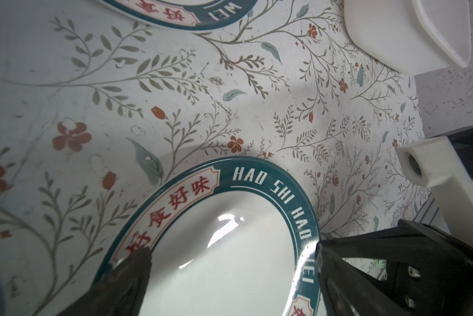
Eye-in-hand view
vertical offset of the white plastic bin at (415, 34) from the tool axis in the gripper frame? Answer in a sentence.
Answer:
Measured in the wrist cam image, the white plastic bin's vertical distance from the end effector's aim line is 114mm up.
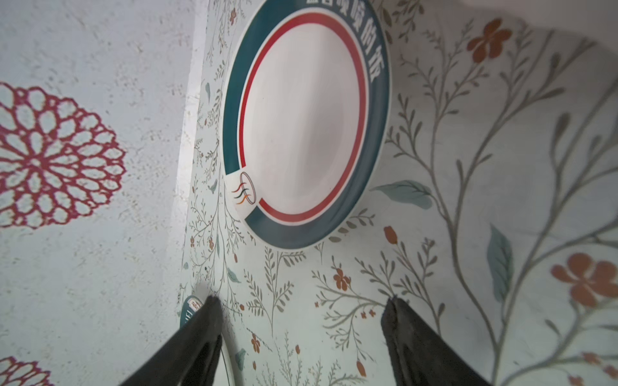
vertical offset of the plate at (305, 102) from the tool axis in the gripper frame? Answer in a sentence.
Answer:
Measured in the wrist cam image, the plate at (305, 102)'s vertical distance from the end effector's aim line is 69mm up.
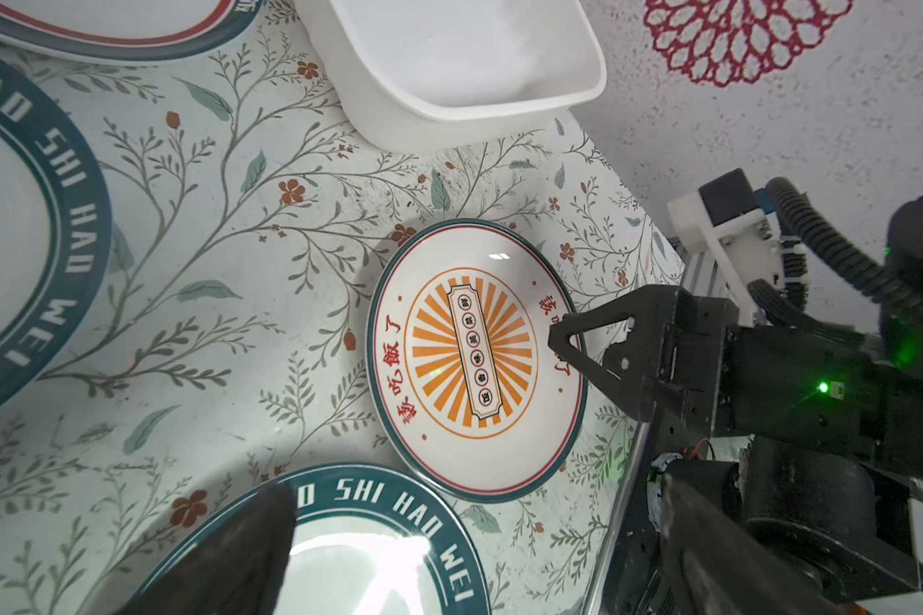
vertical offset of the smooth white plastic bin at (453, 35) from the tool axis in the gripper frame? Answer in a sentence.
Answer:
Measured in the wrist cam image, the smooth white plastic bin's vertical distance from the end effector's aim line is 115mm up.
